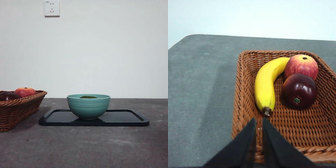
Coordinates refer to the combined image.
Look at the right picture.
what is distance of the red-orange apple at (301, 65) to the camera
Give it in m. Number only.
0.314
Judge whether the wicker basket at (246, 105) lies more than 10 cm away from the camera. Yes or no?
yes
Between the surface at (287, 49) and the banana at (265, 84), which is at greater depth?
surface at (287, 49)
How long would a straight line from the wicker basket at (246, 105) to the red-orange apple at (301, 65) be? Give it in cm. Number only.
14.7
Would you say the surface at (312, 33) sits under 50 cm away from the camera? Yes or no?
no
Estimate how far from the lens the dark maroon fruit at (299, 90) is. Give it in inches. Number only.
10.6
